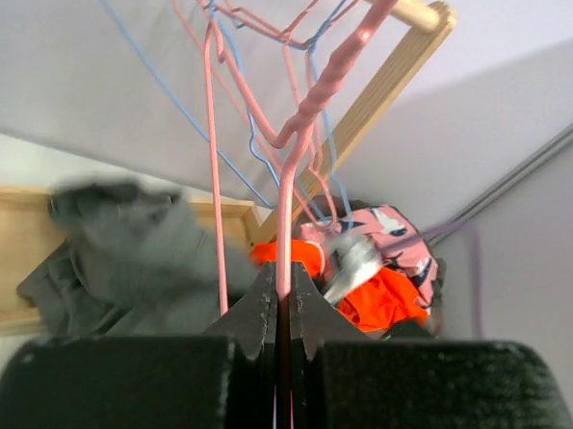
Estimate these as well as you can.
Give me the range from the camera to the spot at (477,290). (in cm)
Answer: Roughly 101.9 centimeters from the viewpoint.
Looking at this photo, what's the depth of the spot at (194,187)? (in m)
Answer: Its depth is about 0.889 meters.
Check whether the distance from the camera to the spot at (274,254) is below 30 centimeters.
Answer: no
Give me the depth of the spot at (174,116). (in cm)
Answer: That's 73.8 centimeters.
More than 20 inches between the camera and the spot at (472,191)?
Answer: yes
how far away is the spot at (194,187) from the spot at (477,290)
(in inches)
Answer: approx 31.6 inches
